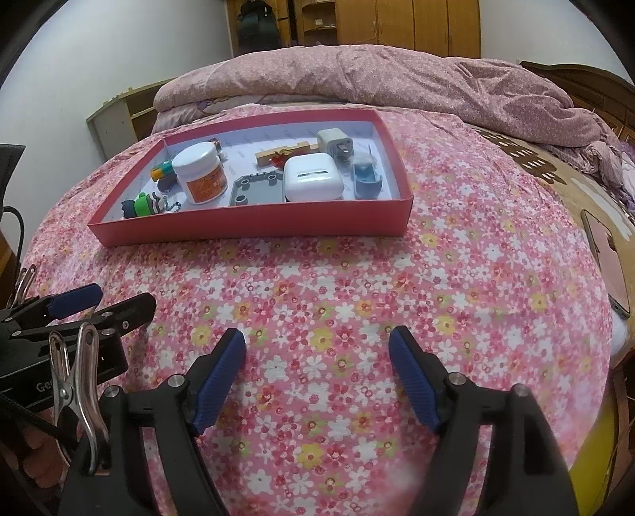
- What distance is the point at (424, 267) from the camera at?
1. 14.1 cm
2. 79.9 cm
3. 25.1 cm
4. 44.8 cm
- 1.
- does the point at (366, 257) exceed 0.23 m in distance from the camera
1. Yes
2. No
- 2.
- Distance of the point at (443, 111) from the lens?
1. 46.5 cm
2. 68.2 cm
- 1.
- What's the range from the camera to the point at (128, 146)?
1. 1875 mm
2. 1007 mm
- 2.
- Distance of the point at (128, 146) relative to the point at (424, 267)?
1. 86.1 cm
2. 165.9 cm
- 2.
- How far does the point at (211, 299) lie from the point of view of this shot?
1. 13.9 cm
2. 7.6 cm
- 1.
